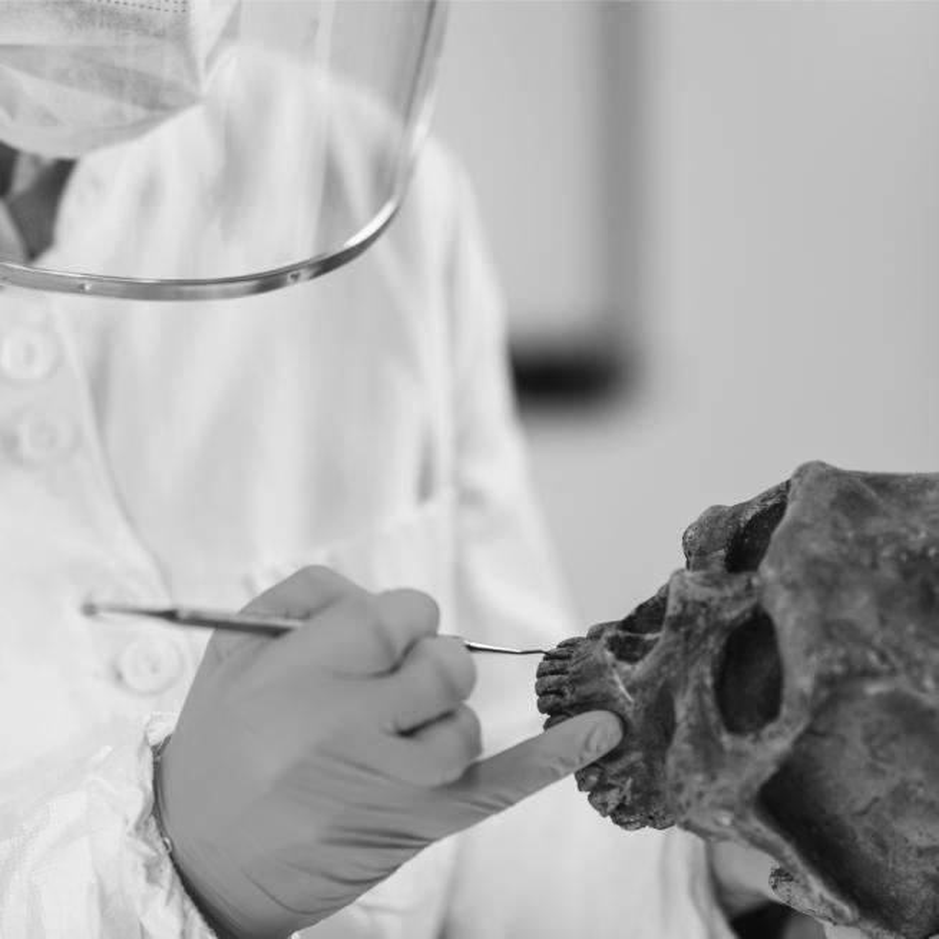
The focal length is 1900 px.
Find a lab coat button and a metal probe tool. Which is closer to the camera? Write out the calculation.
Lab coat button: at (149, 665), depth ≈ 69.5 cm
Metal probe tool: at (237, 622), depth ≈ 54.0 cm
Compare the depths: 54.0 < 69.5
Closer: metal probe tool
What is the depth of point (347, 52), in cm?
68.7
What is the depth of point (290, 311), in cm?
80.7
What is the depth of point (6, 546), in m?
0.691
